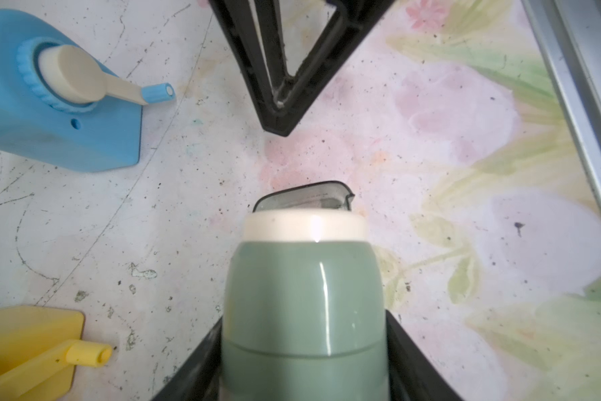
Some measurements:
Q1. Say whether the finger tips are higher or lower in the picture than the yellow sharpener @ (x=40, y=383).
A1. The finger tips are higher in the picture.

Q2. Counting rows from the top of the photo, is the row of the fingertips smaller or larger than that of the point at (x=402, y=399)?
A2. The row number is smaller for the fingertips.

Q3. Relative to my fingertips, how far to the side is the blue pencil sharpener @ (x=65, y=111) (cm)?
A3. 13.1 centimeters left, more or less.

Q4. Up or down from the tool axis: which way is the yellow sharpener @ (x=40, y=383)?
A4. Move down.

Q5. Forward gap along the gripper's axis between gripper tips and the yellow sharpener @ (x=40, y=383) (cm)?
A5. 0.8 centimeters ahead.

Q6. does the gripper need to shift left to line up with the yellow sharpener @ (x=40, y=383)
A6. Yes

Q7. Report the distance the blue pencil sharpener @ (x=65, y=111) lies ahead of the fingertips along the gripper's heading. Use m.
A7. I'd say 0.066 meters.

